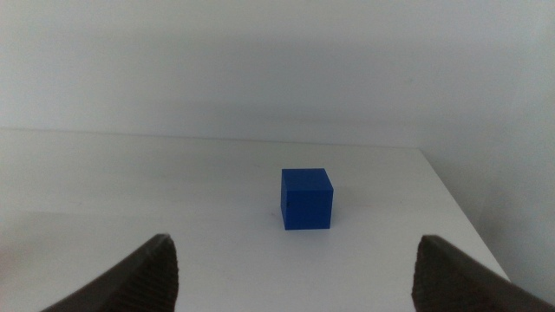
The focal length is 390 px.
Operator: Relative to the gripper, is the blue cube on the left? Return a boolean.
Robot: false
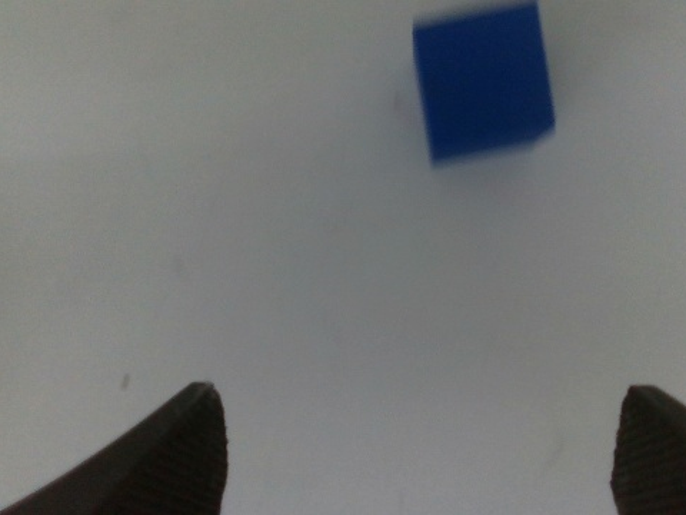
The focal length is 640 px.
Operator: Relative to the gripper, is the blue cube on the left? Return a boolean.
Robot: false
